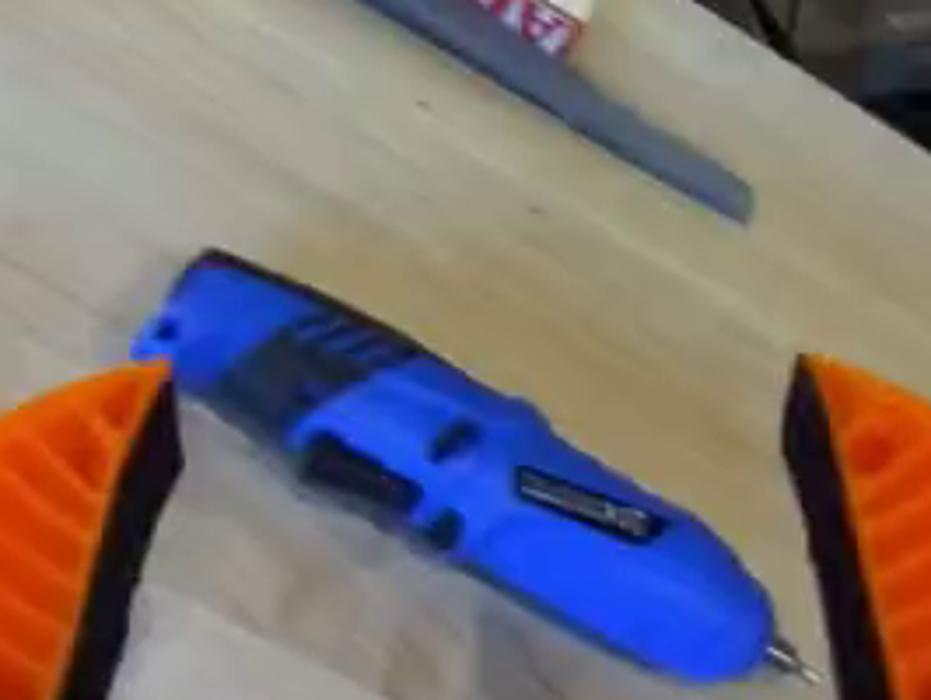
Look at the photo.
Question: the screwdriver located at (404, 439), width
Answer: 5.1 cm.

